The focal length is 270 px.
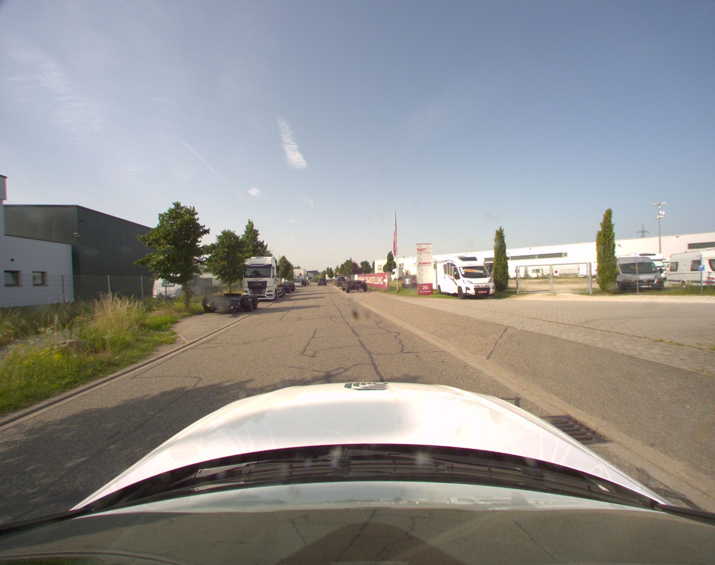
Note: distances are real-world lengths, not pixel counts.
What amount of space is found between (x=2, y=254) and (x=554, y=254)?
90.2 meters

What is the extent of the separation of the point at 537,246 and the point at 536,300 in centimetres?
6921

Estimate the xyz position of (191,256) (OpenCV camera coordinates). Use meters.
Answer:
(-9.10, -1.26, 14.28)

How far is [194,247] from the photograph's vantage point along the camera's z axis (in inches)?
563

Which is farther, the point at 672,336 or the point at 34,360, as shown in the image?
the point at 672,336

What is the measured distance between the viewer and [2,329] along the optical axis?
8.13m

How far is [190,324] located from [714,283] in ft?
91.0

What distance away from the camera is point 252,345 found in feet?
22.2

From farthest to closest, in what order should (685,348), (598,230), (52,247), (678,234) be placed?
1. (678,234)
2. (52,247)
3. (598,230)
4. (685,348)

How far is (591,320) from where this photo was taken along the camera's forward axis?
7697mm

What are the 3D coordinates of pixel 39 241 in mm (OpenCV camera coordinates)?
(-24884, -3026, 20638)

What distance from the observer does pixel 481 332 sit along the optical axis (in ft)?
23.3

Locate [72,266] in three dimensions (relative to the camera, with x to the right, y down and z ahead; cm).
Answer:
(-2524, -127, 2328)

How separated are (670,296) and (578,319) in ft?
36.0

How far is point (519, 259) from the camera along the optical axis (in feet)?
243

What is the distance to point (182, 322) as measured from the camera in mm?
11627

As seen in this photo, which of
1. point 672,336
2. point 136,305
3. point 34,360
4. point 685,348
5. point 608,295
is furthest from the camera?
point 608,295

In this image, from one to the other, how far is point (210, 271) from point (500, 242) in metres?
22.8

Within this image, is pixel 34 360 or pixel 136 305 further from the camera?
pixel 136 305

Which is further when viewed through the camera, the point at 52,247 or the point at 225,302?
the point at 52,247

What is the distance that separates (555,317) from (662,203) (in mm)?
36625

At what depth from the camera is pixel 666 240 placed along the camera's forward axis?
5759cm

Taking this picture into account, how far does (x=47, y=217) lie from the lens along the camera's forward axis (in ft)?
75.6
